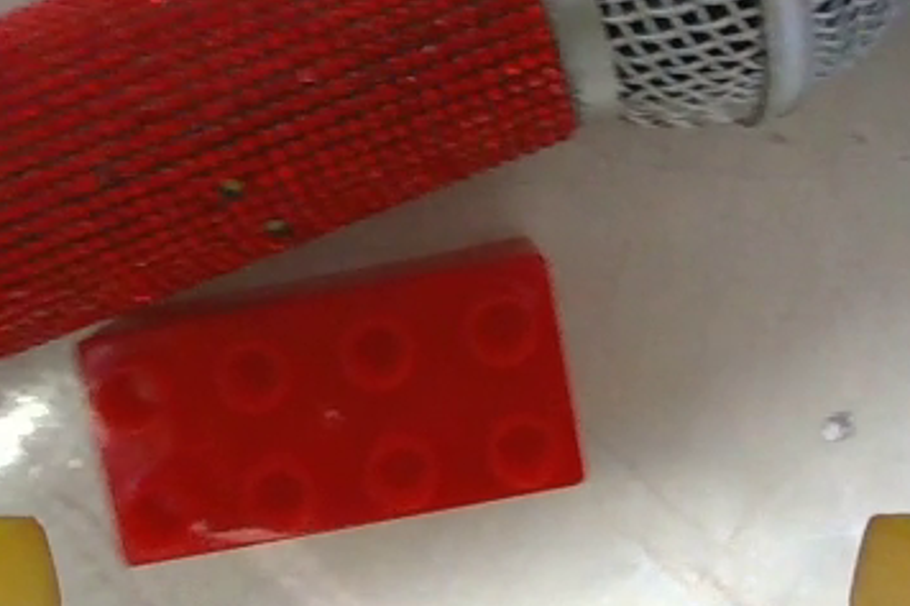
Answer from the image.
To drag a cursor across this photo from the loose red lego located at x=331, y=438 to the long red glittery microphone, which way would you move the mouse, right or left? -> left
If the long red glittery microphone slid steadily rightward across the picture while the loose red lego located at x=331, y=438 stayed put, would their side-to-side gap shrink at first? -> yes
